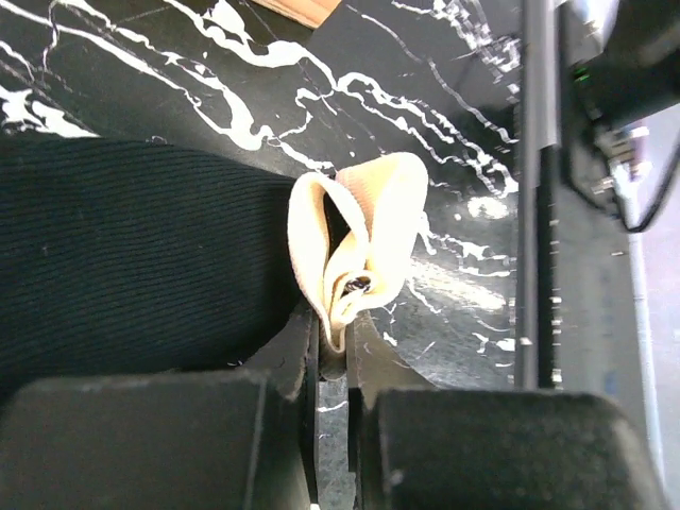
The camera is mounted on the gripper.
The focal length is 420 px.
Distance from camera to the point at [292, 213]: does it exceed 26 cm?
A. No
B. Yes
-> A
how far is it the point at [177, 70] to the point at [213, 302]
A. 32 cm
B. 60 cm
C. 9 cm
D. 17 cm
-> C
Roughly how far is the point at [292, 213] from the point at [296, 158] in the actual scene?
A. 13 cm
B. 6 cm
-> B
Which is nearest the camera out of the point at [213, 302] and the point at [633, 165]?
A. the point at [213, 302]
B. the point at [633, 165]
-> A
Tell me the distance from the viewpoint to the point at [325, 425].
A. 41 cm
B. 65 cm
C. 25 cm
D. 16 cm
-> D
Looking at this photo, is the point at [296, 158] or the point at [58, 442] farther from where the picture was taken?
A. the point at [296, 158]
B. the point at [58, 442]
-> A
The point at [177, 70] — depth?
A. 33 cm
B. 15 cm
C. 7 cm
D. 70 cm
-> B
